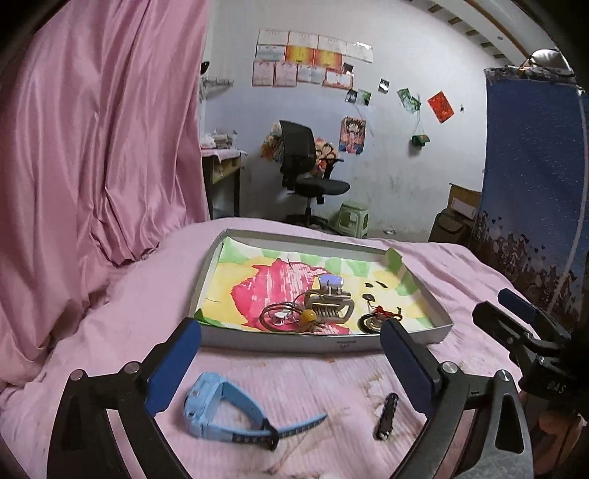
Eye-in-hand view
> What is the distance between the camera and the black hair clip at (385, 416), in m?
0.165 m
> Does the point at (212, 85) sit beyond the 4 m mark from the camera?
No
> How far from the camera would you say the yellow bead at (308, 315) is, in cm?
25.0 cm
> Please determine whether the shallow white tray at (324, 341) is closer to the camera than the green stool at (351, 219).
Yes
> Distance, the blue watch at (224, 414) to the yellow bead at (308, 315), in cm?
14.1 cm
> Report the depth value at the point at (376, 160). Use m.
2.040 m
